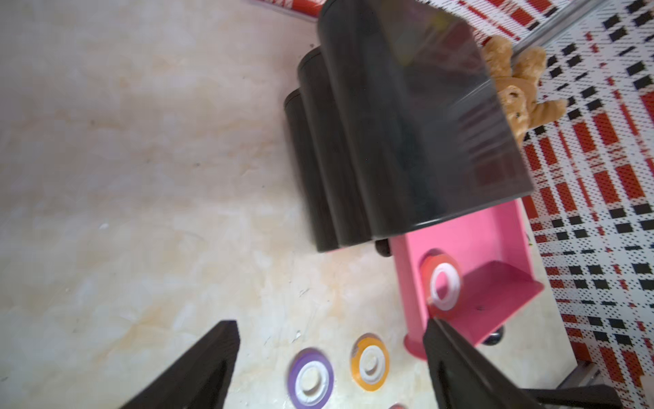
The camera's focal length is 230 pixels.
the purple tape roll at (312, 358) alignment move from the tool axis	left 2.0 cm, down 18.0 cm
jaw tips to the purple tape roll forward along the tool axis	9.6 cm
